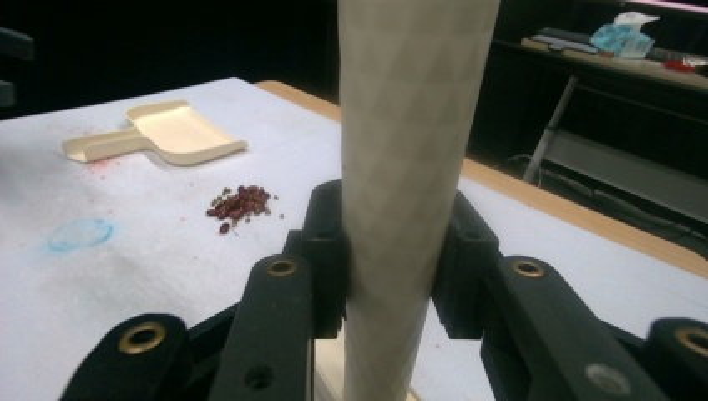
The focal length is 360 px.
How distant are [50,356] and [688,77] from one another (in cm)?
135.0

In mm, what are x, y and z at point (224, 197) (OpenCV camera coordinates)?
(-142, -2, 400)

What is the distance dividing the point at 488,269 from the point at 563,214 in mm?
481

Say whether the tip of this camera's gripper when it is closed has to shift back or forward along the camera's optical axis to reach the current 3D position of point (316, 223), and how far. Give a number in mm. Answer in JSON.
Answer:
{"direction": "back", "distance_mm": 29}

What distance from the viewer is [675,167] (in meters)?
1.37

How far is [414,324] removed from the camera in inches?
3.63

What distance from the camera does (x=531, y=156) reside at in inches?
67.67

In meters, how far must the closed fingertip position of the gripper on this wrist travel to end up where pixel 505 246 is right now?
0.32

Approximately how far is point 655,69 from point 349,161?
1.28 meters

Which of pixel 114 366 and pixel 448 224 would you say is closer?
pixel 114 366

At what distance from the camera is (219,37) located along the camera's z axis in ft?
4.61

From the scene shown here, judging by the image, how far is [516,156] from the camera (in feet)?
5.79

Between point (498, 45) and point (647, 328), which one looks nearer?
point (647, 328)

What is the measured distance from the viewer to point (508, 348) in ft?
0.23

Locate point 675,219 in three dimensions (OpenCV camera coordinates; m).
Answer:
(1.475, 0.090, 1.650)

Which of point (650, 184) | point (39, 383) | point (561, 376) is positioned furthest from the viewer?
point (650, 184)

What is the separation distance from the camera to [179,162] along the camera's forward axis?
1.446ft

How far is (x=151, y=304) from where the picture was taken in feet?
0.91

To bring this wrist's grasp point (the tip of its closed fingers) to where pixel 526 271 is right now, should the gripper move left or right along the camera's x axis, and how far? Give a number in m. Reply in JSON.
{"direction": "right", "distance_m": 0.026}

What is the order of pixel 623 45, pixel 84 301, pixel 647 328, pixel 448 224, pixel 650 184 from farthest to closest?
1. pixel 650 184
2. pixel 623 45
3. pixel 647 328
4. pixel 84 301
5. pixel 448 224

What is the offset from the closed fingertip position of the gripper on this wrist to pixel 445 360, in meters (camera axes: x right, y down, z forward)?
(0.060, 0.113, 0.159)

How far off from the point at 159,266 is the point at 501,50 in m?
1.11

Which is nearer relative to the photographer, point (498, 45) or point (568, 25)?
point (498, 45)

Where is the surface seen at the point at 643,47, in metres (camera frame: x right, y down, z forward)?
(0.868, -0.456, 1.077)

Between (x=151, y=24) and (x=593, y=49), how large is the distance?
4.569 feet

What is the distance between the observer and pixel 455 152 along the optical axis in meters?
0.07

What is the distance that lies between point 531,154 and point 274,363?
1888mm
